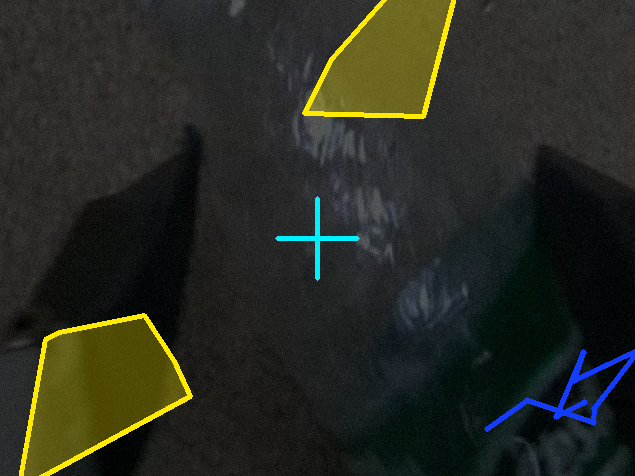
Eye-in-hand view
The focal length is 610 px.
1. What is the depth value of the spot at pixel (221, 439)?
143 mm
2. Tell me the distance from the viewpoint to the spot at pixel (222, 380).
145 mm
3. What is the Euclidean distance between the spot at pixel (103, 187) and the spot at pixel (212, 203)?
25 mm
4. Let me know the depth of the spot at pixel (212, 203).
147 mm
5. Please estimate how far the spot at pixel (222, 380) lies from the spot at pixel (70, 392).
68 mm
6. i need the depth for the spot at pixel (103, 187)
138 mm
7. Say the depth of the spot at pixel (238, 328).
147 mm
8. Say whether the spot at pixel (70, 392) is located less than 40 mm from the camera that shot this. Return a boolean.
False
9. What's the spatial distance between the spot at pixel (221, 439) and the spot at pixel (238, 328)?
19 mm
